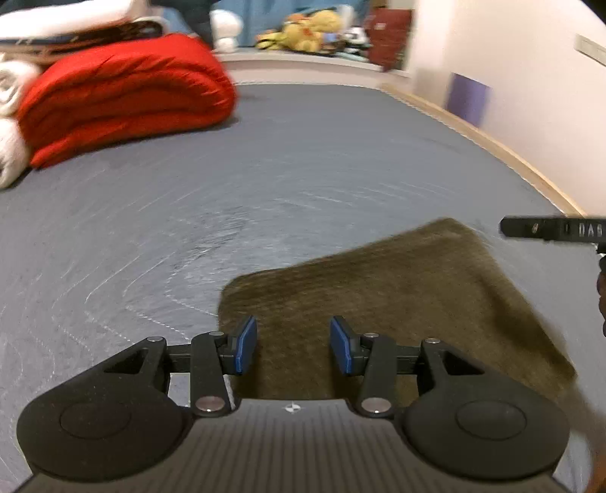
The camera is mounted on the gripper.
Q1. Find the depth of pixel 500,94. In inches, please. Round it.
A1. 38in

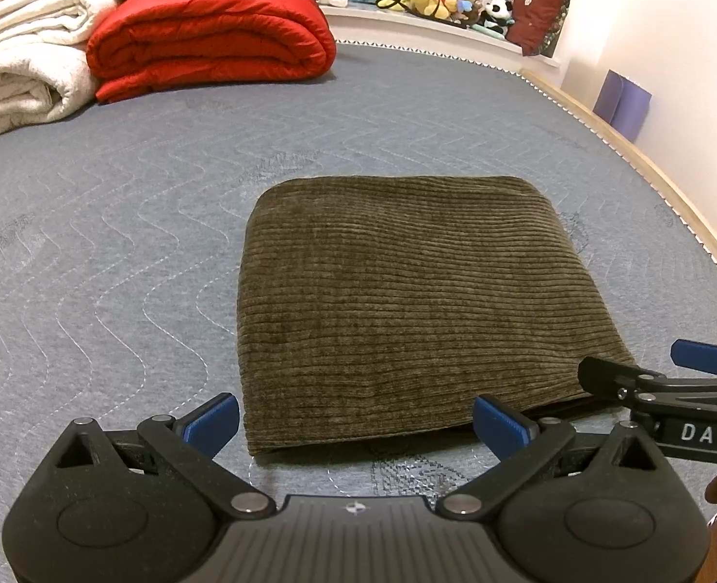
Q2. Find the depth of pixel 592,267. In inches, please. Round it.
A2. 18in

